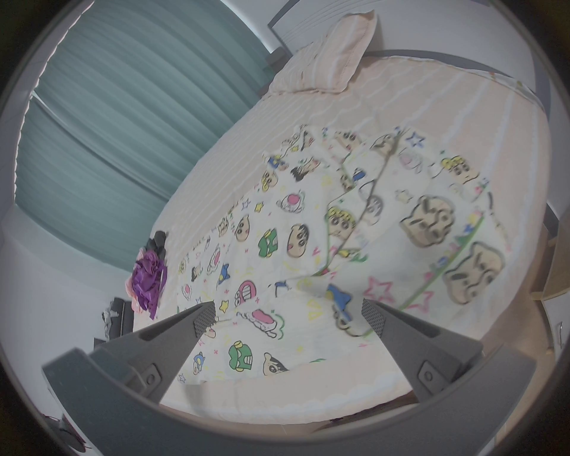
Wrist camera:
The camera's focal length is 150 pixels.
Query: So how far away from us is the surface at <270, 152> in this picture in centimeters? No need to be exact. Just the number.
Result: 39
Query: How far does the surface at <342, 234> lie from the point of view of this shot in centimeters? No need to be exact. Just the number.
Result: 17
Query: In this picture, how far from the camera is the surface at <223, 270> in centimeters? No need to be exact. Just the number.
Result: 27
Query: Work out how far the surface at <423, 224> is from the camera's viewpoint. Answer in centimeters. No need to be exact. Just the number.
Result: 11
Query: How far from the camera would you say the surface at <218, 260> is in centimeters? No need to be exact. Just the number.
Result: 31
